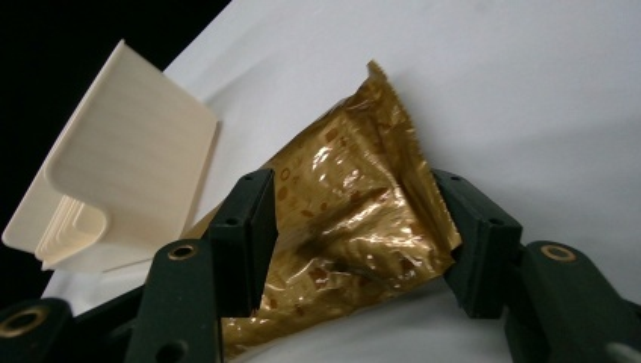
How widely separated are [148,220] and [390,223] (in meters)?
0.183

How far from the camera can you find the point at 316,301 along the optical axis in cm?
9.4

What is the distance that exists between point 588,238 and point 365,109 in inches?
2.79

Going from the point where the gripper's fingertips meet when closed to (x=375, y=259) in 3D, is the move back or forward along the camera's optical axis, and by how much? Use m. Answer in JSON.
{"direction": "back", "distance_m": 0.027}

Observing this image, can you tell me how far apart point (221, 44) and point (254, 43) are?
0.360 feet

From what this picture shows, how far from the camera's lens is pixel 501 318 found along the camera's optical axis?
0.074 m

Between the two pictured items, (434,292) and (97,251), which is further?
(97,251)

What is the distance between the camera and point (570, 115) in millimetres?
94

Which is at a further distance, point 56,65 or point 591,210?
point 56,65

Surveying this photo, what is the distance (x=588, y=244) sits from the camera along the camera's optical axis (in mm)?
80

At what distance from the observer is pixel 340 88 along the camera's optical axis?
17.9 cm

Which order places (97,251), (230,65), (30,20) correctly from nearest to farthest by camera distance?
(97,251)
(230,65)
(30,20)

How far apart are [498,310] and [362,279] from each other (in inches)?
1.28

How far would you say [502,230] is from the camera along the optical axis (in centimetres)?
6.7

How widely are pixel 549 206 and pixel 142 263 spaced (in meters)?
0.292

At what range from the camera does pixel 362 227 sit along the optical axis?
0.295 feet

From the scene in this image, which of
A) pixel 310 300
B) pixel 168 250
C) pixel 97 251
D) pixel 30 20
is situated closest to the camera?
pixel 168 250

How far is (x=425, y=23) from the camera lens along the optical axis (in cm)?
15.3

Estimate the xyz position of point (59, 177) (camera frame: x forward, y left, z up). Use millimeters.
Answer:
(180, 144, 2)

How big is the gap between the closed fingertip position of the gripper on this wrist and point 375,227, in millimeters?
26

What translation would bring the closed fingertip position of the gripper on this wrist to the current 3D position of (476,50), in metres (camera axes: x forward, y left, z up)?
(0.014, -0.052, 0.057)

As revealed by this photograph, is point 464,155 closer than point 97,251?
Yes

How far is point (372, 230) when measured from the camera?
88 mm

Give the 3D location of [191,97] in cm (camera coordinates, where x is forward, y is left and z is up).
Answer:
(26.0, 10.2, 6.6)

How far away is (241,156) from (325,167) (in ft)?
0.443

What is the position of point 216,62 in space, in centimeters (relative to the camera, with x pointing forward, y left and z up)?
(37.9, 11.9, 13.7)

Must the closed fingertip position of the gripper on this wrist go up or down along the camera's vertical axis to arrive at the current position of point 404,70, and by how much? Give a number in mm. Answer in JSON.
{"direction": "up", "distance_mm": 57}
